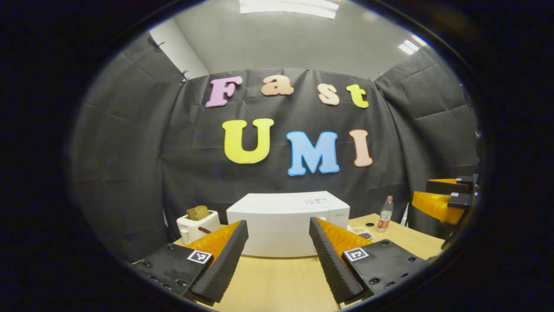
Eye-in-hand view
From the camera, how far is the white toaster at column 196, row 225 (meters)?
0.439 m
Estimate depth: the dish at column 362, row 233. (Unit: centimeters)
52.3 cm
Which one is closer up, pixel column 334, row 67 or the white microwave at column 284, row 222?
The white microwave at column 284, row 222
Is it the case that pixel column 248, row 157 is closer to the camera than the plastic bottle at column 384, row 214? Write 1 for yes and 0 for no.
0
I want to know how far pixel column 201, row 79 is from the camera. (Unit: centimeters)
96.3 cm
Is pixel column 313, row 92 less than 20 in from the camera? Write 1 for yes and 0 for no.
0
